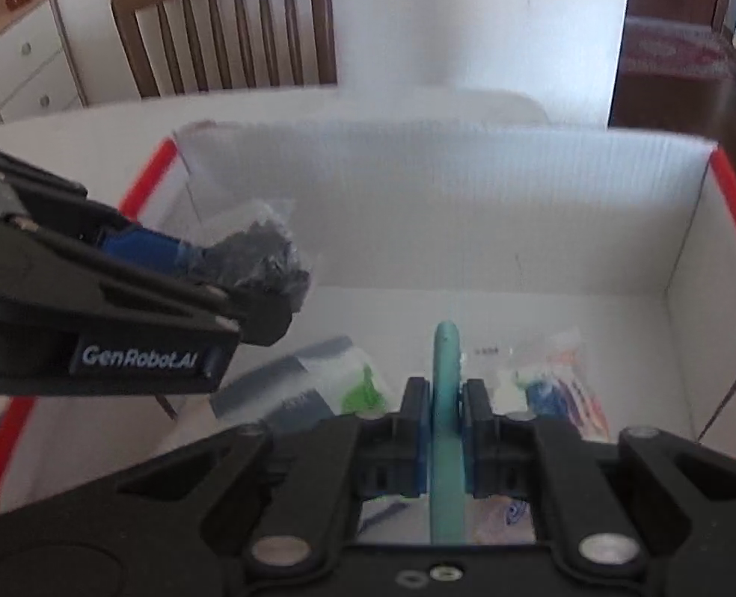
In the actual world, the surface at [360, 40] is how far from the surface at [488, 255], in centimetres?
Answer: 94.6 cm
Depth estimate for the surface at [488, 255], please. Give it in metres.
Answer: 0.294 m
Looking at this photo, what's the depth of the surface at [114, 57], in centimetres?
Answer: 113.7 cm
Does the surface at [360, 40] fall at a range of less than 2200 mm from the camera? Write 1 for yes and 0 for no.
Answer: 1
